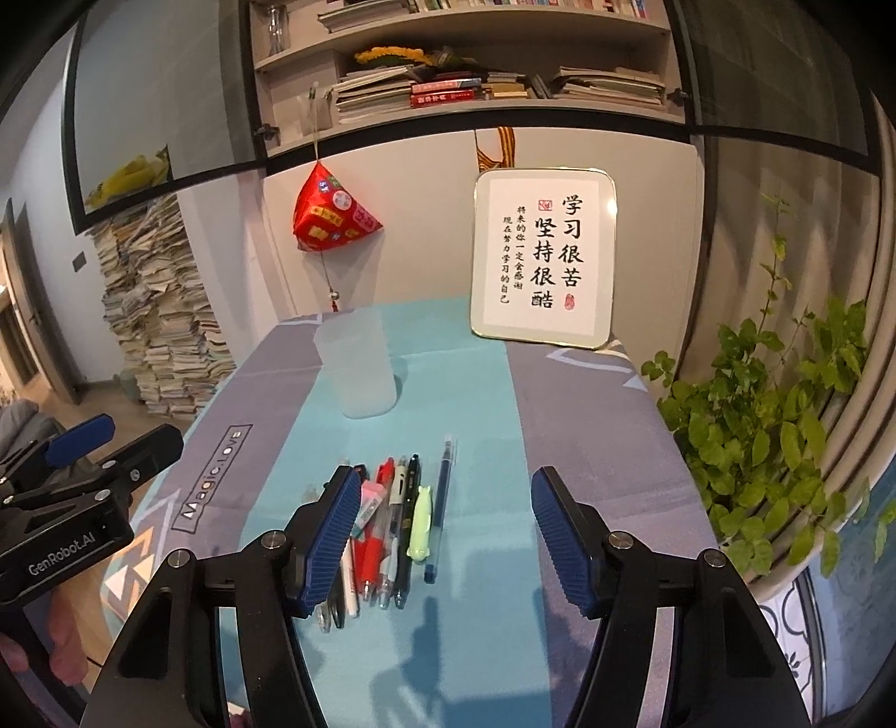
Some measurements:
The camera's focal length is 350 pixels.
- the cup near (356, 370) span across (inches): 2.7
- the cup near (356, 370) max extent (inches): 4.6
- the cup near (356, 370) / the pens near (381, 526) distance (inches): 6.1
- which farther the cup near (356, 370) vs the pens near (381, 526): cup
